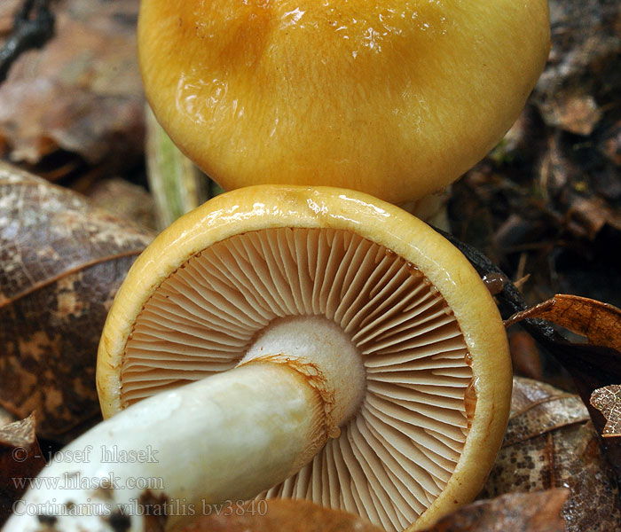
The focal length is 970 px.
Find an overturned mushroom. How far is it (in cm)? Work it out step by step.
Position in the image: (294, 367)
Edge pixels: (17, 509), (503, 328)
Apparent size = √((503 − 17)² + (509 − 328)²) = 519 px
Actual size ≈ 5.4 cm
Distance from the camera = focal length × actual size / apparent size = 970 × 5.4 / 519 = 10.1 cm
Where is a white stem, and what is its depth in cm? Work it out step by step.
Position in the image: (198, 443)
Edge pixels: (3, 528), (360, 369)
Apparent size = √((360 − 3)² + (528 − 369)²) = 391 px
Actual size ≈ 3.7 cm
Distance from the camera = focal length × actual size / apparent size = 970 × 3.7 / 391 = 9.2 cm
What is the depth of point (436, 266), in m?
0.094
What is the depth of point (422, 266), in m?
0.094
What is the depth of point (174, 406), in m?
0.091
